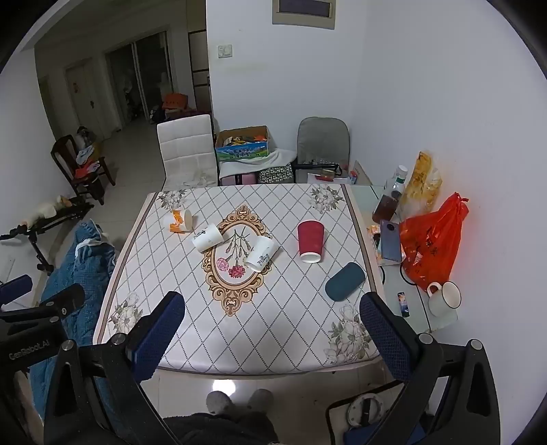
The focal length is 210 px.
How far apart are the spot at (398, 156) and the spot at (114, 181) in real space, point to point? Approximately 123.9 inches.
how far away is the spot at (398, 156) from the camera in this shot That's 33.1 inches.
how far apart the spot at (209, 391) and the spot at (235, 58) They're about 80.7 inches apart.
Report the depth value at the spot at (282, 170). Close to 55.4 inches.
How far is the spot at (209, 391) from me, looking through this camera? Somewhere near 36.6 inches.
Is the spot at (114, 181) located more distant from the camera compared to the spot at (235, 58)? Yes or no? yes
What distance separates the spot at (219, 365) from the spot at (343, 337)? approx 13.1 inches
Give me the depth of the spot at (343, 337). Its depth is about 19.7 inches.
